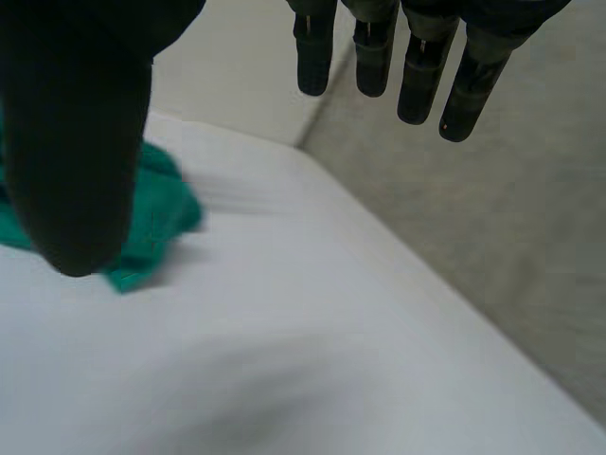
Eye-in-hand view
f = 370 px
In this photo, of the surface at (335, 36) and the surface at (70, 293), the more distant one is the surface at (335, 36).
In this photo, of the surface at (478, 190) and the surface at (130, 391), the more distant one is the surface at (478, 190).
In this photo, of the surface at (598, 257) and the surface at (425, 209), the more distant one is the surface at (425, 209).
The surface at (324, 199) is at a depth of 73.4 cm.
The surface at (478, 190) and the surface at (130, 391) sit about 62.3 cm from each other.
